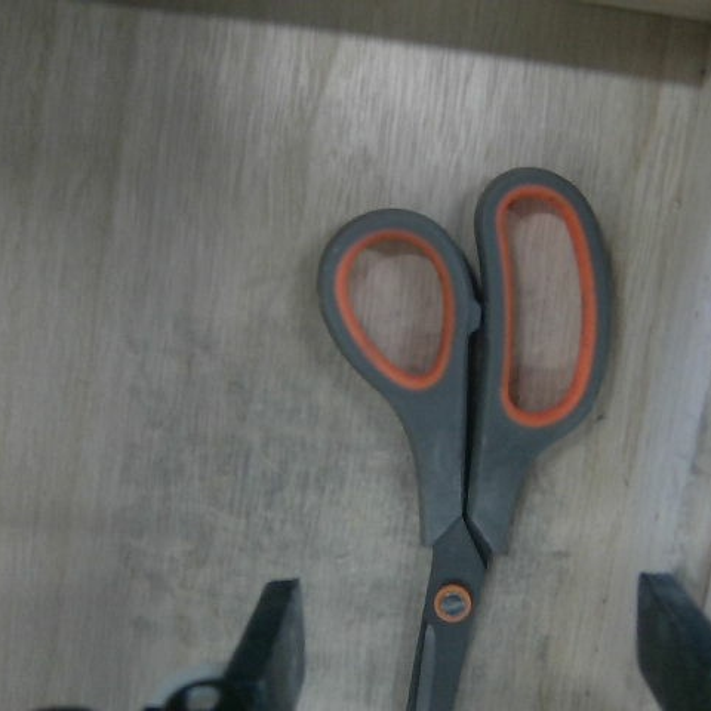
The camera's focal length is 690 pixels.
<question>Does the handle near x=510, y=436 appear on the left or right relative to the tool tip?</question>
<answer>Right.</answer>
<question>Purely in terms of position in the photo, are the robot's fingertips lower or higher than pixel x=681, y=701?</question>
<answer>Higher.</answer>
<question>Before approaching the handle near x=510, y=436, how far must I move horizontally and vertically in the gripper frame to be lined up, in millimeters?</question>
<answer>13 millimeters to the right, 34 millimeters up.</answer>
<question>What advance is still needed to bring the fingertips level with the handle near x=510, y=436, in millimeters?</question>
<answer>About 30 millimeters.</answer>
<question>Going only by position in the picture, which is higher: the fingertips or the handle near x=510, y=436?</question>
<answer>The handle near x=510, y=436.</answer>
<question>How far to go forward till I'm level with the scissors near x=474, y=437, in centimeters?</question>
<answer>About 3.1 centimeters.</answer>
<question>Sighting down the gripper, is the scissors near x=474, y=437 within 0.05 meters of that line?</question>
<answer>Yes.</answer>
